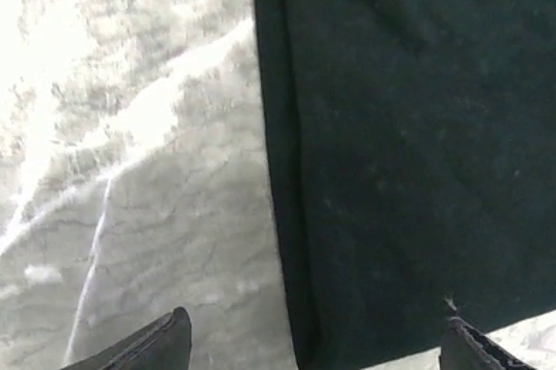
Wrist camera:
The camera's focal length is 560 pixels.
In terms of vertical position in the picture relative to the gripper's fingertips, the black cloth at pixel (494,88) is further up.
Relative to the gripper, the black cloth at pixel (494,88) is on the right.
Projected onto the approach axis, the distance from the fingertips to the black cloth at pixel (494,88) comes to 10.4 centimetres.
